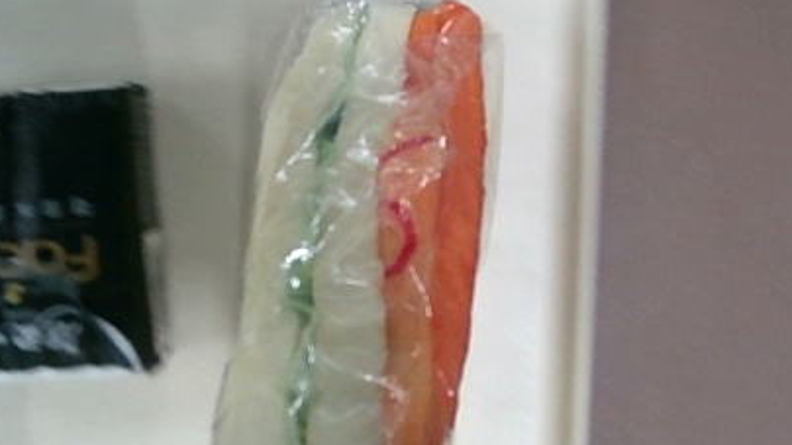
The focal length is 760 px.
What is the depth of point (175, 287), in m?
0.21
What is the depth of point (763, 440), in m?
0.24
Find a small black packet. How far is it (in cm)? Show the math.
Position in the image: (38, 210)
Edge pixels: (28, 92), (44, 370)
Apparent span = √((44 - 28)² + (370 - 92)²) = 278 px
Real span ≈ 6.8 cm
Depth = focal length · real span / apparent span = 760 · 6.8 / 278 = 18.6 cm
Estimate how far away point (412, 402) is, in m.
0.12
